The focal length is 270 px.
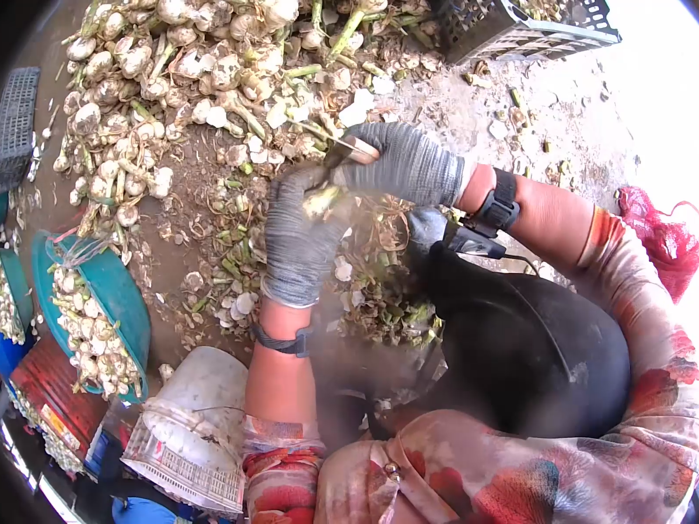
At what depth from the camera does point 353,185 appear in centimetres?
25.1

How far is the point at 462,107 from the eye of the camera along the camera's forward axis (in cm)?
40.6

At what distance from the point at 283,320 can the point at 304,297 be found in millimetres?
32

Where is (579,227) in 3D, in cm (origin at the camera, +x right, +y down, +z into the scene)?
(22.1, -3.5, 18.7)

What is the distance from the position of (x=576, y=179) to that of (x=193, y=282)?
3.028 ft

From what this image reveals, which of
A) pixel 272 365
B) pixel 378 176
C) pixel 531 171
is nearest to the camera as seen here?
pixel 378 176

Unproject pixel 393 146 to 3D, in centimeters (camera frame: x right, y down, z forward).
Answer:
(3.9, -10.6, 22.8)

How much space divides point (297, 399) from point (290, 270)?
15.5cm

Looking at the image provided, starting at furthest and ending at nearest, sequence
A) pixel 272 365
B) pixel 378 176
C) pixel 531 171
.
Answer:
1. pixel 531 171
2. pixel 272 365
3. pixel 378 176

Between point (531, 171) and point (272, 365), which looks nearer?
point (272, 365)

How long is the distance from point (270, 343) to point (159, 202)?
1.460ft

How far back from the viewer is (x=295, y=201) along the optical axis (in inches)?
9.78

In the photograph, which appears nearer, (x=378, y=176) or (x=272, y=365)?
(x=378, y=176)

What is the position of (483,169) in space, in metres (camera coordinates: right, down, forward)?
(0.126, -0.089, 0.221)

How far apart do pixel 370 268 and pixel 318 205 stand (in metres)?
0.23

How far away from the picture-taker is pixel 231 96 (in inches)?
13.82

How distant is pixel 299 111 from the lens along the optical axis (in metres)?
0.39

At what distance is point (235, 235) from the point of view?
467mm

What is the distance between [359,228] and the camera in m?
0.44

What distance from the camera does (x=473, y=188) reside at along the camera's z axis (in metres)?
0.22

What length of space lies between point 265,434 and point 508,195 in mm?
357

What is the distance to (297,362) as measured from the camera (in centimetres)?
27.6
